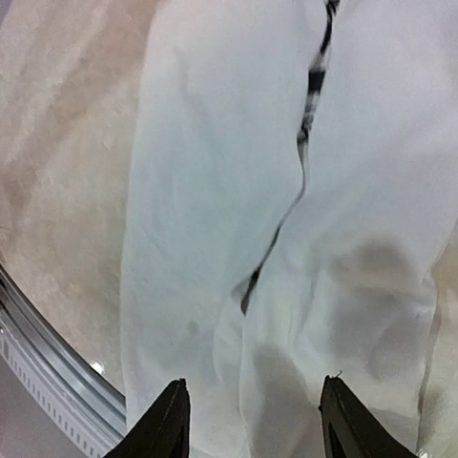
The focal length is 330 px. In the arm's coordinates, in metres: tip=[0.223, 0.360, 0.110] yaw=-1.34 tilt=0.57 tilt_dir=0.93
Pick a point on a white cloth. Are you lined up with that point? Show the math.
White cloth: at (342, 302)
Where the gripper would land: (315, 317)
Error right in the picture ≈ 0.014 m
Error up in the picture ≈ 0.009 m
Picture right, in the arm's axes = (cos(yaw), sin(yaw)) = (cos(-1.34), sin(-1.34)) = (0.229, -0.973)
Picture up, in the arm's axes = (-sin(yaw), cos(yaw)) = (0.973, 0.229)
Move = error right × picture right + error up × picture up = 0.014 × (0.229, -0.973) + 0.009 × (0.973, 0.229) = (0.012, -0.012) m
Goal = tip + move = (0.223, 0.360) + (0.012, -0.012) = (0.235, 0.348) m
Length of the move = √(0.012² + (-0.012)²) = 0.017 m
Lined up (within 0.02 m)? 0.017 < 0.02, so yes
